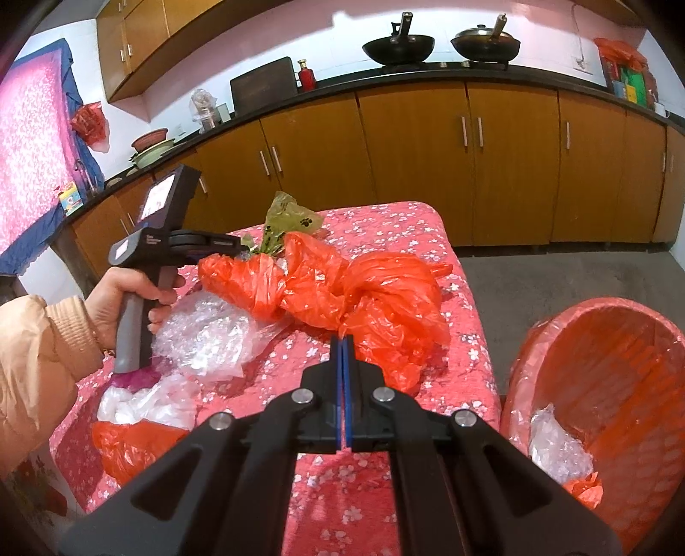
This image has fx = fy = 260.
- more remote of point <433, 223> and point <195, 232>: point <433, 223>
- range delta point <226, 79> minus point <135, 405>: 41.0 inches
- more distant of point <147, 371> / point <467, 243>: point <467, 243>
- depth to point <422, 184>: 35.1 inches
- distance point <433, 223> to point <226, 79>: 66.8 inches
